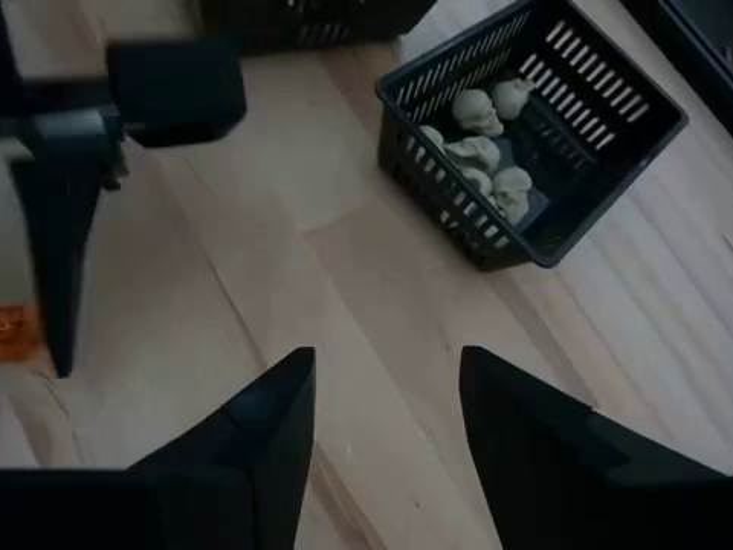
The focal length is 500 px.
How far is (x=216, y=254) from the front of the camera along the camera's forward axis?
226 millimetres

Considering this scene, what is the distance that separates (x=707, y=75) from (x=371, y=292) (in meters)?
0.338

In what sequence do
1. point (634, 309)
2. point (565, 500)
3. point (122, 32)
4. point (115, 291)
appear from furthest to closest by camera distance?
point (634, 309)
point (122, 32)
point (115, 291)
point (565, 500)

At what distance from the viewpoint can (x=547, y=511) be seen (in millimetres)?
69

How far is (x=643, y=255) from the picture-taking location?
0.307 metres

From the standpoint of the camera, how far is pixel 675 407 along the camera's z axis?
271mm

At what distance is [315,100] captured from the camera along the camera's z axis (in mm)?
276

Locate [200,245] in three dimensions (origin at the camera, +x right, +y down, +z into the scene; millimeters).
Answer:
(-76, -14, 225)

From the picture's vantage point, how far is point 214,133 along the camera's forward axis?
0.157m

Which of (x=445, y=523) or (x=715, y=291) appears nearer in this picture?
(x=445, y=523)

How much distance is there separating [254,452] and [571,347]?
23.9 cm

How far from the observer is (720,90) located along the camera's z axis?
38.5 cm

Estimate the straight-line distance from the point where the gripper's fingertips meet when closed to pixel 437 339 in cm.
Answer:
13.7

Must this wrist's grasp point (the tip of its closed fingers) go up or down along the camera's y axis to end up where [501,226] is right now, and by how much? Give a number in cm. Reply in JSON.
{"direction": "up", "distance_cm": 3.9}

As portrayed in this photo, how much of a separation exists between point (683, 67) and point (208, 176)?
0.380 metres

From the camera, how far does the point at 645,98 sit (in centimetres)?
28.9

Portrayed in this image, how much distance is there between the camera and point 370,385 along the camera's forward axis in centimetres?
22.4

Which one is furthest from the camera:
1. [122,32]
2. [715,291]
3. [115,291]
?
[715,291]

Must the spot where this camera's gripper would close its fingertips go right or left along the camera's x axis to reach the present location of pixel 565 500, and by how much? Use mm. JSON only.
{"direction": "right", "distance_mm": 19}

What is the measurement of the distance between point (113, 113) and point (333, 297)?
125mm

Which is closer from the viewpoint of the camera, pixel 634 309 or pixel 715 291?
pixel 634 309

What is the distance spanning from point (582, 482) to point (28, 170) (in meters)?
0.162

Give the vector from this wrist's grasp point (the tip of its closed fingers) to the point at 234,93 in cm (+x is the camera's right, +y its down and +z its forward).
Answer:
(-4.6, -7.4, 4.1)

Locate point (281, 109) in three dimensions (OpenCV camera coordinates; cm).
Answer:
(-4.6, -9.0, 26.7)

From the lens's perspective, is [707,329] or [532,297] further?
[707,329]

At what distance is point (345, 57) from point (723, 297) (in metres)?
0.274

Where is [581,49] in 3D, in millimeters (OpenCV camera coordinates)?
(125, -132, 295)
